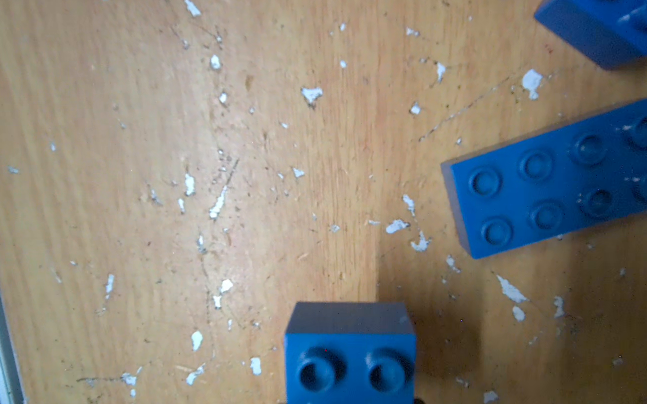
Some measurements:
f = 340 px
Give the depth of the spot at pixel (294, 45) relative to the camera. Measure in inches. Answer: 5.1 inches
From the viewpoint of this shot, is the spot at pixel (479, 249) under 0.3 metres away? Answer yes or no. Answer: yes
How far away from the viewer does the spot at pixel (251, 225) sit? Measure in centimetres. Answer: 14.1 centimetres
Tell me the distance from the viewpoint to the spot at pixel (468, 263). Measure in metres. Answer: 0.129 metres
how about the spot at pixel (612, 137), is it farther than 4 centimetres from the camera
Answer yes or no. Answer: yes
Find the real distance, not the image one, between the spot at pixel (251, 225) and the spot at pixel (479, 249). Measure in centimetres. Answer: 8.8 centimetres
